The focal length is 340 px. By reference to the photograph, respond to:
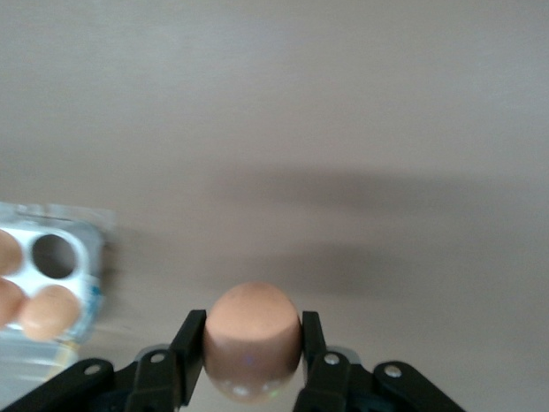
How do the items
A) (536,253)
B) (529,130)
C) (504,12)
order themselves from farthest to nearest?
(536,253), (529,130), (504,12)

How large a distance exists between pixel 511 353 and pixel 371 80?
30.3 cm

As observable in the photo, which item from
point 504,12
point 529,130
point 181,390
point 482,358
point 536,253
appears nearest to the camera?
point 181,390

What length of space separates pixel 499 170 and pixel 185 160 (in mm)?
270

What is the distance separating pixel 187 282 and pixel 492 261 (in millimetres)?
284

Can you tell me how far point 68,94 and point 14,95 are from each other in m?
0.043

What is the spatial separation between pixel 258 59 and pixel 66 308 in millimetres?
250

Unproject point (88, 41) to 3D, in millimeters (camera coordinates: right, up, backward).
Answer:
(-144, 127, -264)

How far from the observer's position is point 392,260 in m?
0.312

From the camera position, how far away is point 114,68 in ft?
0.883

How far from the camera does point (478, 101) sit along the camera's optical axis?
10.88 inches

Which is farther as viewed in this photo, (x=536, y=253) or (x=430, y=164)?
(x=536, y=253)

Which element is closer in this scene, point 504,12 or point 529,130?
point 504,12

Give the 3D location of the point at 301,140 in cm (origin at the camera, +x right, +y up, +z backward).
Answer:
(2.3, 5.5, -28.4)

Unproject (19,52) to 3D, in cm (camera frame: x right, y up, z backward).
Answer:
(-19.9, 12.0, -26.6)

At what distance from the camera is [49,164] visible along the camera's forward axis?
28.9cm

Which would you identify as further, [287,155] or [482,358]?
[482,358]

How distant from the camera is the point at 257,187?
29.5 centimetres

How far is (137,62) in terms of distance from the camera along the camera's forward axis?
268 mm

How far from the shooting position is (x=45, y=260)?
280 mm

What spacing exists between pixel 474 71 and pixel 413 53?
0.052 metres

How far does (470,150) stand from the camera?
0.287 meters

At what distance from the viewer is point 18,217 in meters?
0.289
